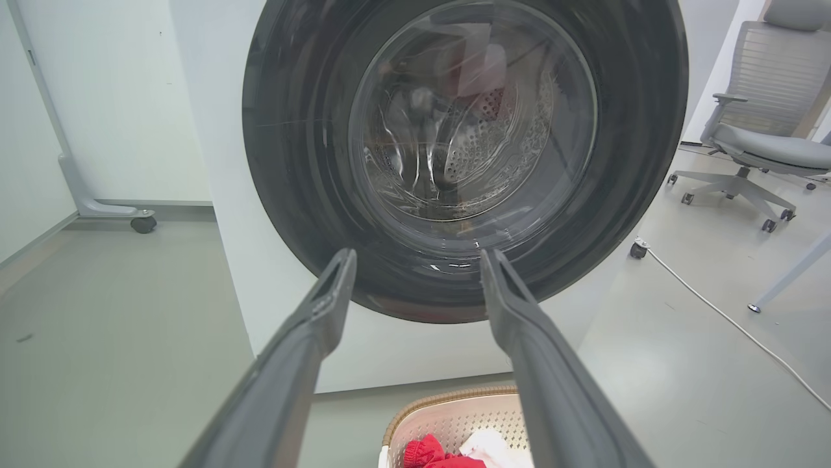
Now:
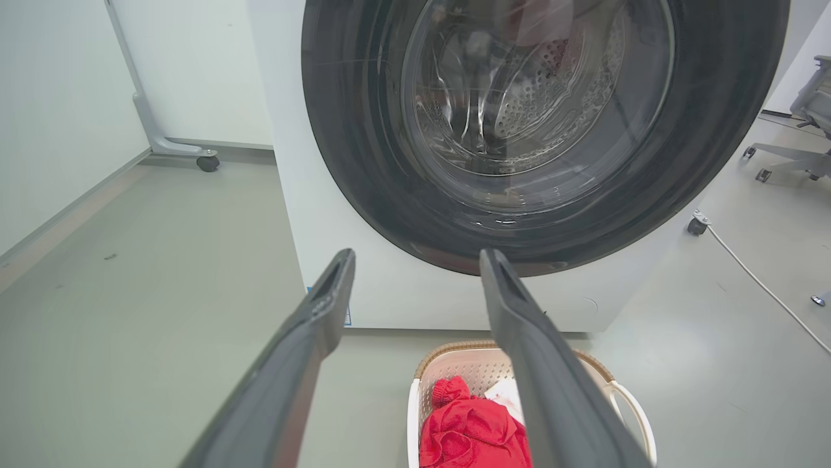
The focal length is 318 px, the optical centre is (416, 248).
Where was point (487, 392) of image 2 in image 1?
[462, 448]
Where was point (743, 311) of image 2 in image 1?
[689, 326]
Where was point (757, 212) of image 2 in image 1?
[684, 232]
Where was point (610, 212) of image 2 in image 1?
[560, 248]
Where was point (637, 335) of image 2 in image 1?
[601, 362]
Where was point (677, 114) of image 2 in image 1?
[607, 154]
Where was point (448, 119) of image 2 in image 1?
[398, 169]
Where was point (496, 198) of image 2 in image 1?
[451, 243]
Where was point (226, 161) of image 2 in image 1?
[164, 221]
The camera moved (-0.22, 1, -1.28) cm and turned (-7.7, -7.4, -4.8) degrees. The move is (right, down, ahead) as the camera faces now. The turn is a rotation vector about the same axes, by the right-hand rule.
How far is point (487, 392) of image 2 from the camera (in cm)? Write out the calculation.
Match in image 1: (462, 448)
Lens distortion: small
Corrected for the turn = (462, 448) rotated by (7.7, 7.4, 4.8) degrees = (485, 401)
Shift in y = 401 - 392 = 9 px, too small to triangulate
Estimated depth ≈ 51.0 cm
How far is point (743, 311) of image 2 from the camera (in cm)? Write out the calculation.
Match in image 1: (689, 326)
Lens distortion: too large to triangulate
Estimated depth ≈ 87.5 cm
